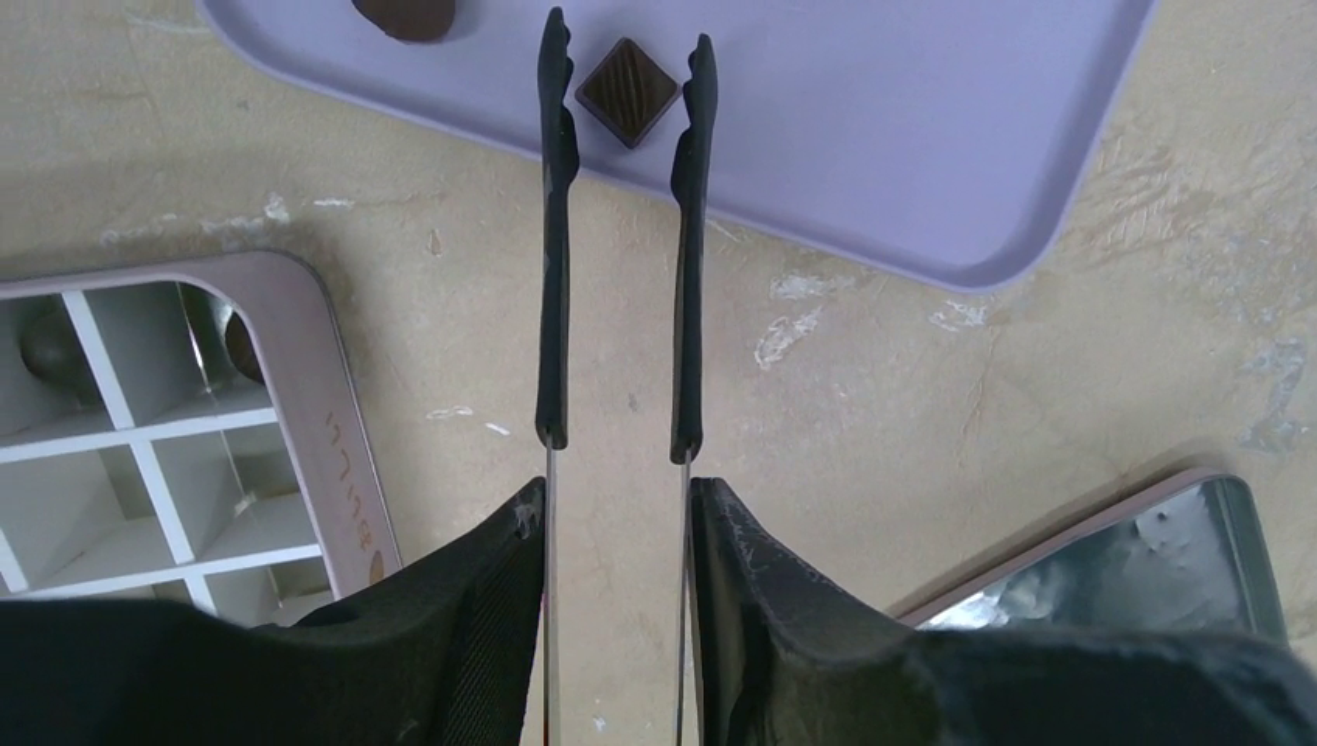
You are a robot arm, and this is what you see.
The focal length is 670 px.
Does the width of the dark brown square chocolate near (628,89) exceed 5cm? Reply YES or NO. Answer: NO
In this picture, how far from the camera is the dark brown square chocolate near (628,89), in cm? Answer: It's about 21.8cm away.
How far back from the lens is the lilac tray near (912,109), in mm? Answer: Looks like 244mm.
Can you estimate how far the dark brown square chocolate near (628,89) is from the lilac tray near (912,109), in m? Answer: Roughly 0.106m in a straight line.
